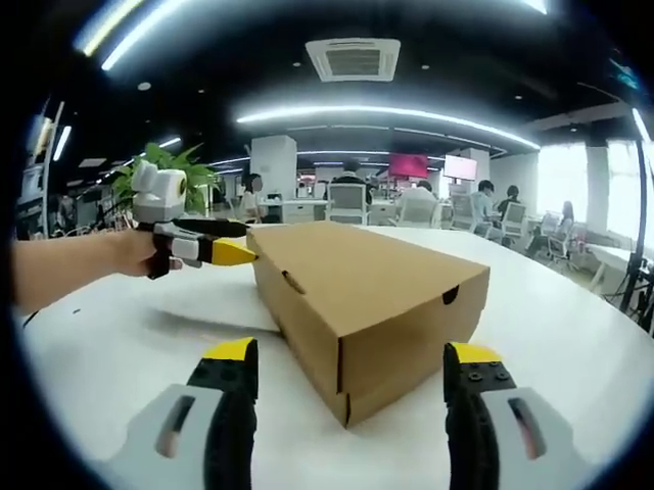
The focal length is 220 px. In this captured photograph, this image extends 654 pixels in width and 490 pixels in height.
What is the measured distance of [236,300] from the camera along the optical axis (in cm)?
28.6

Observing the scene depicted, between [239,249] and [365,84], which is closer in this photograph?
[239,249]

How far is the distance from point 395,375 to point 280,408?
0.303 ft

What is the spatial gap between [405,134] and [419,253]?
17.984ft

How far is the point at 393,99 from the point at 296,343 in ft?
12.485

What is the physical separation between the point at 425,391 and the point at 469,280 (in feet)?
0.327

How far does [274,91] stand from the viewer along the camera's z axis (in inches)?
97.84

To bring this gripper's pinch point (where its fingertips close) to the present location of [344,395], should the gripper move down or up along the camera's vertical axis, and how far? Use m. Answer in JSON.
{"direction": "down", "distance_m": 0.024}

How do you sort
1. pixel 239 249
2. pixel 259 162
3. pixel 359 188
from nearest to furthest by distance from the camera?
pixel 239 249 < pixel 359 188 < pixel 259 162

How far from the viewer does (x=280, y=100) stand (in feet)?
9.206

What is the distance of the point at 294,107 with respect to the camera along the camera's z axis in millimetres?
3113

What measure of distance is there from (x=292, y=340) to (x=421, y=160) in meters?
3.414

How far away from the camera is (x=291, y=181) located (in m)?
4.544

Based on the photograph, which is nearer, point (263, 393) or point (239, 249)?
point (263, 393)

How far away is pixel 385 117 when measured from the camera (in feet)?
12.330

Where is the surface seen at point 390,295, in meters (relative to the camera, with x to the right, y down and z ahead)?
(0.027, 0.027, 0.119)

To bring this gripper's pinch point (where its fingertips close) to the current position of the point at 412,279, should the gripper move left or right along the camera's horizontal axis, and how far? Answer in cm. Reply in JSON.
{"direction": "right", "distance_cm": 3.5}

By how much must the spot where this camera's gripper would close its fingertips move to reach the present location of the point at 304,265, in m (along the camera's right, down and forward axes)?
(-0.042, -0.042, 0.036)

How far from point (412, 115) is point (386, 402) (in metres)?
4.551

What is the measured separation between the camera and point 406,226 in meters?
2.445

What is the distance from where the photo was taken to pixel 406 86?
2.383 meters

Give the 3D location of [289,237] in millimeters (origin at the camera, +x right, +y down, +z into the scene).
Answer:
(-68, -15, 265)

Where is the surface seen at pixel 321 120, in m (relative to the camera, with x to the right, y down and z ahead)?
(-0.474, -2.715, 3.968)

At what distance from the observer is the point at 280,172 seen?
443.9cm

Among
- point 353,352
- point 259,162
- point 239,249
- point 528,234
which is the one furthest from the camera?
point 259,162

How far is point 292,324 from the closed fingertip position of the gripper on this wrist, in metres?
0.055
